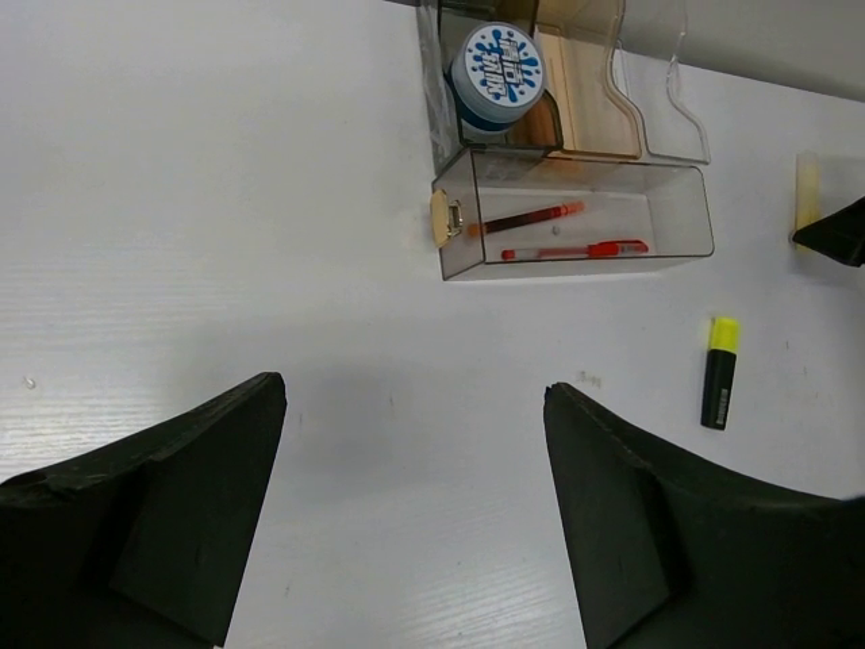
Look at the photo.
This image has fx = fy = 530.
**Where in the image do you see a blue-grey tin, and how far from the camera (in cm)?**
(502, 69), 36.0 centimeters

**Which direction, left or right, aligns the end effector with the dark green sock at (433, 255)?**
I don't see the dark green sock anywhere in the frame.

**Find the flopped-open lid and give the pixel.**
I don't see any flopped-open lid in this image.

